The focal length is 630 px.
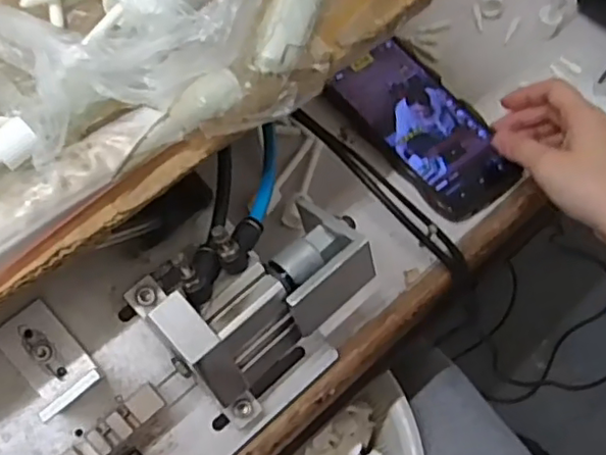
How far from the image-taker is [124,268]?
393 mm

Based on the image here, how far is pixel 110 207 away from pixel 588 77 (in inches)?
16.44

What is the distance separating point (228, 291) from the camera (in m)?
0.35

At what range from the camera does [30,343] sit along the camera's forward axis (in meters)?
0.37

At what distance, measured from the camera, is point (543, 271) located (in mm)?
1154

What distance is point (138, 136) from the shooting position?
0.31 meters

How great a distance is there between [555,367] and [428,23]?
84.3 cm

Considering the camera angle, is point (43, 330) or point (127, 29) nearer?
point (127, 29)

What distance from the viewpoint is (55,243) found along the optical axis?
0.983 feet

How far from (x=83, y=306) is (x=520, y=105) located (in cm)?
34.9

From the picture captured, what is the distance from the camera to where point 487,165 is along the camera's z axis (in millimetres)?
503

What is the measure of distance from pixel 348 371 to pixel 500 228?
0.529 feet

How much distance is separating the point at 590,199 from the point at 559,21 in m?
0.21

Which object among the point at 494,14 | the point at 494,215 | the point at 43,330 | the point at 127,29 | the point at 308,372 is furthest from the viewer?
the point at 494,14

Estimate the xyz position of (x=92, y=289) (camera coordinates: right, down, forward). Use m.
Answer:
(-0.130, 0.040, 0.382)

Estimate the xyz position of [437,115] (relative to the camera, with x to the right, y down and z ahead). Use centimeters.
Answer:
(10.5, -8.5, 51.8)

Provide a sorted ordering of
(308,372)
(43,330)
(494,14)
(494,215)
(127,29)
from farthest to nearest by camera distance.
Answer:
1. (494,14)
2. (494,215)
3. (308,372)
4. (43,330)
5. (127,29)

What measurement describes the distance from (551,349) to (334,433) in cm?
73.5

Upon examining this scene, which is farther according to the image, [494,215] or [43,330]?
[494,215]

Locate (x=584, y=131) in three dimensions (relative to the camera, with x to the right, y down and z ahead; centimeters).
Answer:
(18.3, -6.0, 42.9)

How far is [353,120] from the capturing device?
51.9 centimetres

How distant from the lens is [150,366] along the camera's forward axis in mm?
386

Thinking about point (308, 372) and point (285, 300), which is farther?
point (308, 372)
